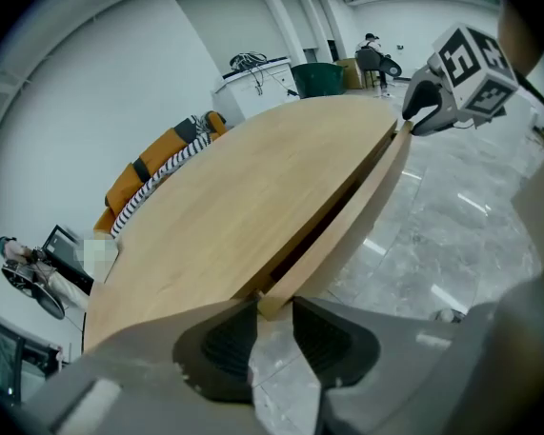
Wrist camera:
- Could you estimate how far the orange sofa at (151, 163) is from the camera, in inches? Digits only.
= 49.0
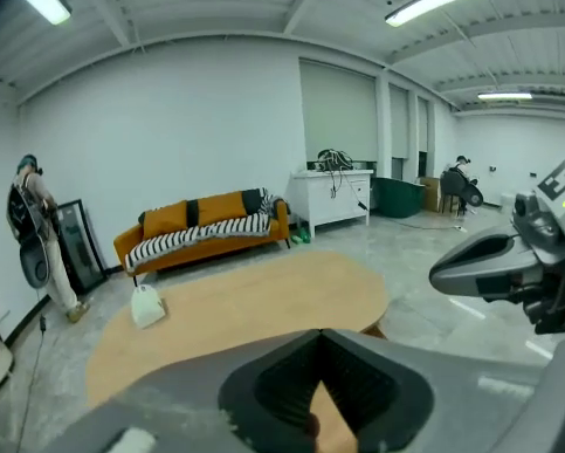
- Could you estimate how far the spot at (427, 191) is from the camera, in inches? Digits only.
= 102.9
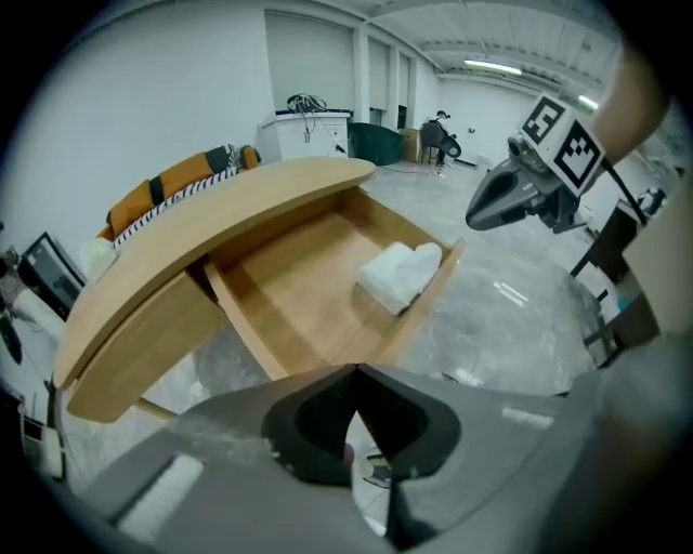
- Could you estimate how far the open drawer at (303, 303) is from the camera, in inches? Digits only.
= 9.8
